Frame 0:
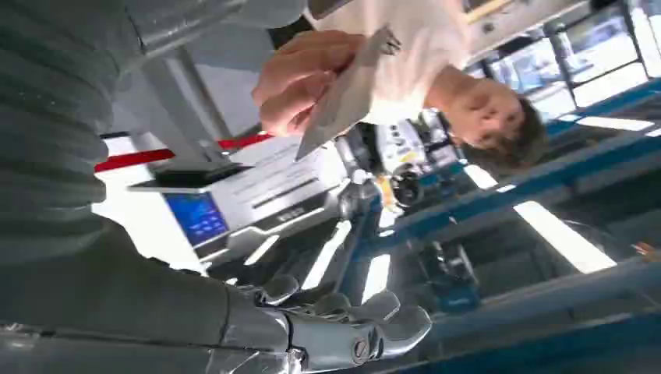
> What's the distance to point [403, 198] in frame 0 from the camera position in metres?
1.80 m
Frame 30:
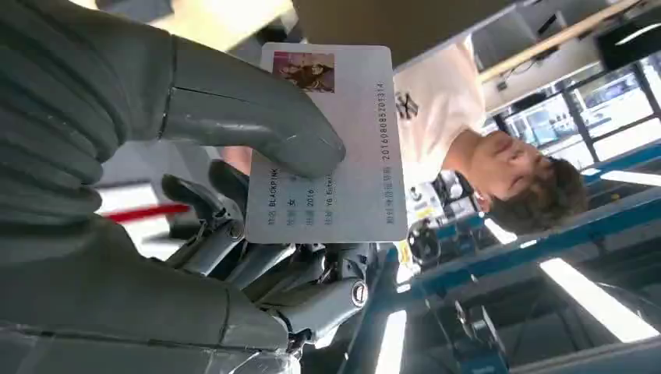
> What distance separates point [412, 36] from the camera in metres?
0.23 m
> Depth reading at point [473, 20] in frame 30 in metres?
0.21 m
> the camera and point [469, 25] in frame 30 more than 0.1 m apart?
Yep
